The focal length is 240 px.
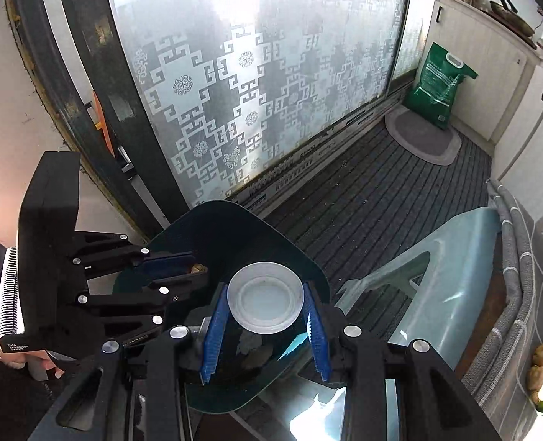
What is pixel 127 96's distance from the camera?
0.202 meters

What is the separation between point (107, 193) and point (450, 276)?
0.356 meters

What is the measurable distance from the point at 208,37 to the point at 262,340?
1.750ft

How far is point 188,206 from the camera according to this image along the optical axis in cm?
41.8

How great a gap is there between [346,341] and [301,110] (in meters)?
0.507

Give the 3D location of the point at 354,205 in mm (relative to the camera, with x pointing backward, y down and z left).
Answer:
(-657, -44, -242)

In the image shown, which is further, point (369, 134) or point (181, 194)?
point (369, 134)

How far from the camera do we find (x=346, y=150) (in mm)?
783

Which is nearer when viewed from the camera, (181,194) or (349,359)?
(349,359)

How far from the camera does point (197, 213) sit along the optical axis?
31.0cm

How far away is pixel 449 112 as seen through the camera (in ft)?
2.752

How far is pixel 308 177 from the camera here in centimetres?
69.3

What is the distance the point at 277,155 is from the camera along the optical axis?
0.538m

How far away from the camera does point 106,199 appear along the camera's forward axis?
22.8cm

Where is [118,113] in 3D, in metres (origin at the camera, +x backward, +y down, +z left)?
(-0.206, -0.124, 0.174)

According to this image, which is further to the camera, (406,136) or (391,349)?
(406,136)

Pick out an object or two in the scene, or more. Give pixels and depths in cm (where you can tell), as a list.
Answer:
- translucent white plastic lid [264, 299]: 11.4 cm
- shell [197, 269]

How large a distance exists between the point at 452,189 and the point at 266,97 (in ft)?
2.559
